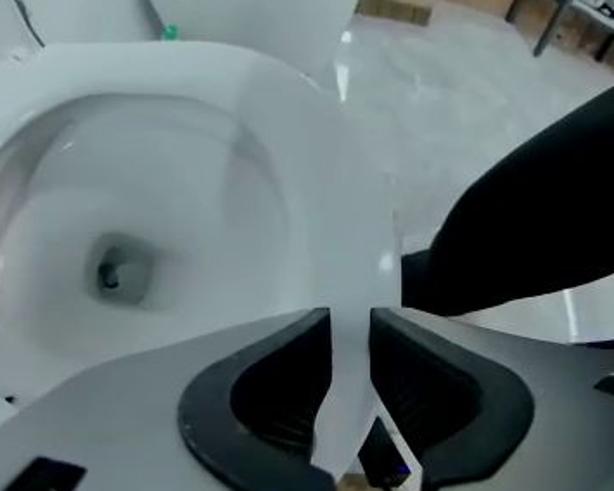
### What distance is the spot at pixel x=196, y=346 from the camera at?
I'd estimate 8.6 cm.

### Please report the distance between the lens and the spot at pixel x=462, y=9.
99.7 cm, roughly.

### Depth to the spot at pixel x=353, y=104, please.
Somewhere near 71.4 cm.

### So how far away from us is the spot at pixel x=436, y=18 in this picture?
92.6 cm or so.

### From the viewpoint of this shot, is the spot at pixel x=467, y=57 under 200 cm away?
Yes

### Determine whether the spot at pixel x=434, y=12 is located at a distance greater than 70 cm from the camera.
Yes

